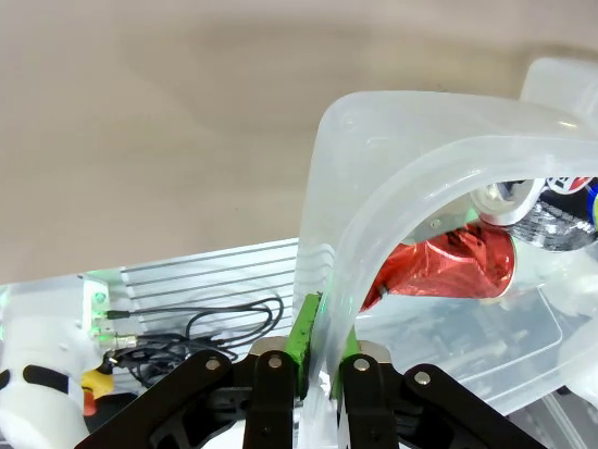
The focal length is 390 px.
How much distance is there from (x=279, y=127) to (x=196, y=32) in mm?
103

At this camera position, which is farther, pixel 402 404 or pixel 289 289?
pixel 289 289

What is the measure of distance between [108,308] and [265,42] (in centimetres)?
44.4

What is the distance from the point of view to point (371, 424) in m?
0.085

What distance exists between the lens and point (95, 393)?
0.612 m

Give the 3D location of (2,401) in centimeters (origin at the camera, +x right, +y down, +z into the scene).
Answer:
(-33.0, 19.7, 31.7)

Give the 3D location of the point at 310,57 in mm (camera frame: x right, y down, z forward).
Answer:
(8, -126, 278)

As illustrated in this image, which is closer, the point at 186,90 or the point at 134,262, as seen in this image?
the point at 186,90

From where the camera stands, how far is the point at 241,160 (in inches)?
12.55

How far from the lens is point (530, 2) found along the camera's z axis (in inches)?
11.39

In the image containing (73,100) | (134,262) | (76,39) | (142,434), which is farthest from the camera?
(134,262)

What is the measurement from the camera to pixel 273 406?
9.1cm

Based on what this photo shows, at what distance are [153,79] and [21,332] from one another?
0.362 m

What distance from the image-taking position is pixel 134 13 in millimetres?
220

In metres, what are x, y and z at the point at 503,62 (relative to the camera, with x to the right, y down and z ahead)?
(0.200, -0.159, 0.327)

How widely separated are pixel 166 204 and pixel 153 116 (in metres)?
0.081

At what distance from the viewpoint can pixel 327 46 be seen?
276mm

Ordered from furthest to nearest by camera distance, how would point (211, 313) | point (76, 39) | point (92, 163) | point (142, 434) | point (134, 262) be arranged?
1. point (211, 313)
2. point (134, 262)
3. point (92, 163)
4. point (76, 39)
5. point (142, 434)

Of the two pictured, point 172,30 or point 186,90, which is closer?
point 172,30

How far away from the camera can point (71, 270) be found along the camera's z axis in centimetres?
33.3

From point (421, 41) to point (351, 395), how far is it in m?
0.292

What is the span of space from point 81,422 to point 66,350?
0.304 ft

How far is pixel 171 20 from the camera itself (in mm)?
231
